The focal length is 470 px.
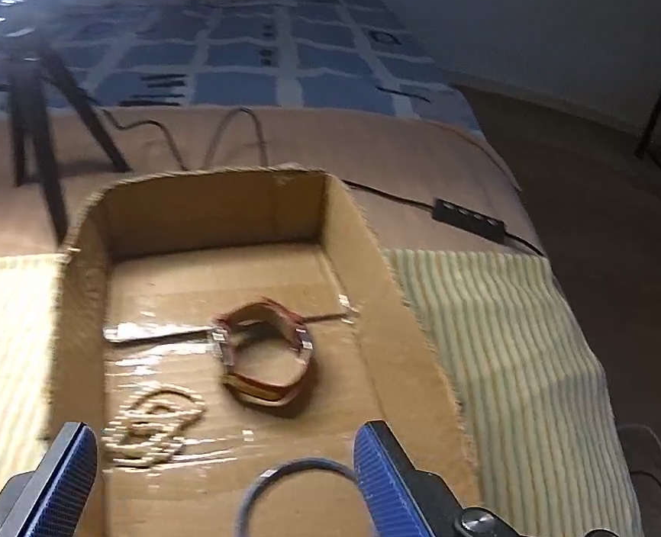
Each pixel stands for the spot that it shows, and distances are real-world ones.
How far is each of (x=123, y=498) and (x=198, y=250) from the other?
0.183 metres

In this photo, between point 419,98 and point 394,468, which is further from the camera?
point 419,98

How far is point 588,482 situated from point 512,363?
0.098m

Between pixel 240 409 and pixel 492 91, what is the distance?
173.1 cm

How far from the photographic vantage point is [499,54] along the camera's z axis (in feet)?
5.031

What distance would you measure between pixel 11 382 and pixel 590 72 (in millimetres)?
2003

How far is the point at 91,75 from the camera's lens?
604 mm

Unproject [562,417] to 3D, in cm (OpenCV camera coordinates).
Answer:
(15.9, 9.3, 27.5)

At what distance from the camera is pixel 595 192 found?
4.078ft

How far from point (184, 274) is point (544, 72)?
175.1 cm

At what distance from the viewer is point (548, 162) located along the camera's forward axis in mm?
1312

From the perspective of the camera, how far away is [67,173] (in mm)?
398

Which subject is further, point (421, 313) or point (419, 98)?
point (419, 98)

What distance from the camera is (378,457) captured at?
101 mm

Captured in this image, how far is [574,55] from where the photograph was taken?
4.929 feet

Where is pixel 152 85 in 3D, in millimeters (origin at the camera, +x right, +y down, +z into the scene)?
(-233, -258, 582)

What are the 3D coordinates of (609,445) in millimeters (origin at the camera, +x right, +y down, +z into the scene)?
(207, 116, 276)

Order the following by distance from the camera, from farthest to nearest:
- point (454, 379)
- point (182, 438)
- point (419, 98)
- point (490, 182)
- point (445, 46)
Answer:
point (445, 46) > point (419, 98) > point (490, 182) > point (454, 379) > point (182, 438)

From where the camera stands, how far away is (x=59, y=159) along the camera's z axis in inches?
16.31

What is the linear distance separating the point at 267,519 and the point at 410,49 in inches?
33.67

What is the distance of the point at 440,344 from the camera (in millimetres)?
301

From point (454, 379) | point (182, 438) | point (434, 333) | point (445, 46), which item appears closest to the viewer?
point (182, 438)
